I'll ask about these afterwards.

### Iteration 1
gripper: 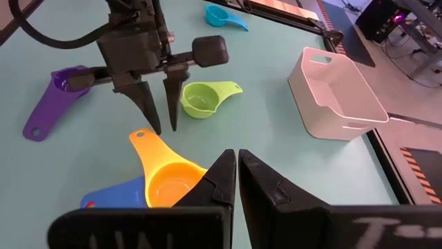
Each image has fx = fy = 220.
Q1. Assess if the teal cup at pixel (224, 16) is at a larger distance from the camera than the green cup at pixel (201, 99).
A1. Yes.

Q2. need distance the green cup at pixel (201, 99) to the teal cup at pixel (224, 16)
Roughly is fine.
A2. Approx. 30 cm.

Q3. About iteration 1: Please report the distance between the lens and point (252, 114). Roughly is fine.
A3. Approx. 44 cm.

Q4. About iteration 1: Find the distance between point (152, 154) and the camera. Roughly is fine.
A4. Approx. 27 cm.


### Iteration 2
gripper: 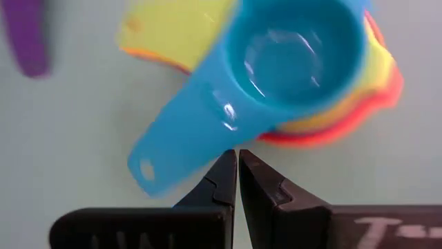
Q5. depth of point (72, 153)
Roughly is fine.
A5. Approx. 20 cm.

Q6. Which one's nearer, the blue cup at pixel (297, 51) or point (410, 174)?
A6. The blue cup at pixel (297, 51).

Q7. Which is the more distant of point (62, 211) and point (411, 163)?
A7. Point (62, 211).


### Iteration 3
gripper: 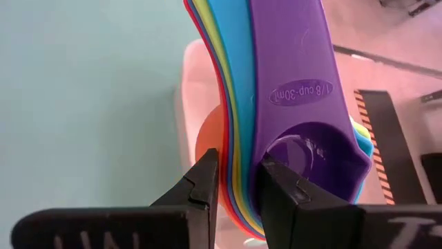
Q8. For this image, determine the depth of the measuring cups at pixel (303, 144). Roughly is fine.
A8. Approx. 11 cm.

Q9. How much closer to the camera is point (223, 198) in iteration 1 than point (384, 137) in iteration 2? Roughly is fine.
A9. 9 cm.

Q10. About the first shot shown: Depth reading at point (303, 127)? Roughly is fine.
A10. Approx. 46 cm.

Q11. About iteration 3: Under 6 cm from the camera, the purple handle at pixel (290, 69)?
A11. No.

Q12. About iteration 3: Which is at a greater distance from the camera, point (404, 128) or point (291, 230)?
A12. Point (404, 128).

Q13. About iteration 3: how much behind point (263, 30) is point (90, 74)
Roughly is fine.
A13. Approx. 15 cm.

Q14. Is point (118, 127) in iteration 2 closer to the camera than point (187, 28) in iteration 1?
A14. Yes.

